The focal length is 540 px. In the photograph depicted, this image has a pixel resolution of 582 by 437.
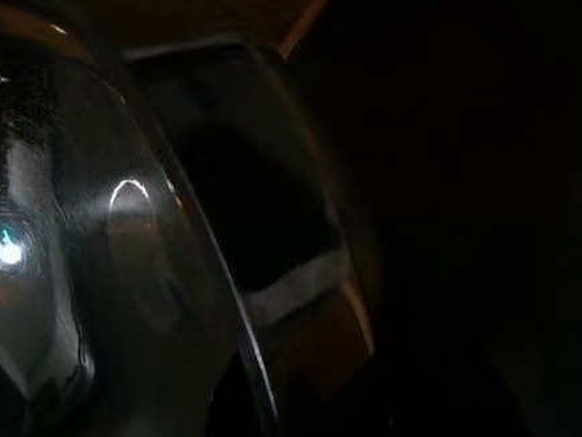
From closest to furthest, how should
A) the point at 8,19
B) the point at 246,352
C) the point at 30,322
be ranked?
the point at 246,352
the point at 8,19
the point at 30,322

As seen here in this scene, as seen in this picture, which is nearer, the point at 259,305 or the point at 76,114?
the point at 259,305

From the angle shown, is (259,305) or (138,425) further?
(138,425)

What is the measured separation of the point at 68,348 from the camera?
0.166 m

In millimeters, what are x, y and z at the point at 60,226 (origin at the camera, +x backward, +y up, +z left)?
(-156, -2, 66)

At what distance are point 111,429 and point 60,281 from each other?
0.047 metres

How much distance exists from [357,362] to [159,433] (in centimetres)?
10.9

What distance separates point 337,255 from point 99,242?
100 millimetres

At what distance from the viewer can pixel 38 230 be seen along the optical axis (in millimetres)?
161

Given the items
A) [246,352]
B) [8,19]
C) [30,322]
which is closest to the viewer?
[246,352]

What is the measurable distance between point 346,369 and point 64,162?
0.359ft

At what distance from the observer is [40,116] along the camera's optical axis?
0.472 ft

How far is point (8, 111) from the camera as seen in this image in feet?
0.483

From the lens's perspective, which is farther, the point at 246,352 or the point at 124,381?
the point at 124,381

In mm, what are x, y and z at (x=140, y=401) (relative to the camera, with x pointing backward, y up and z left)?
(-160, -53, 44)

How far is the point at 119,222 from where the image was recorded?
0.145 metres

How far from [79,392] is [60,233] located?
0.165ft

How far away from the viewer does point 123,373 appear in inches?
6.30

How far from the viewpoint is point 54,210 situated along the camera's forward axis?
0.510 ft

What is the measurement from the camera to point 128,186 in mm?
138

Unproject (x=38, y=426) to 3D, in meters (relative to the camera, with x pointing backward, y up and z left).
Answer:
(-0.175, -0.067, 0.081)

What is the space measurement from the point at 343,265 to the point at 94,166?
0.309 ft

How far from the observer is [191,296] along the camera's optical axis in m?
0.139
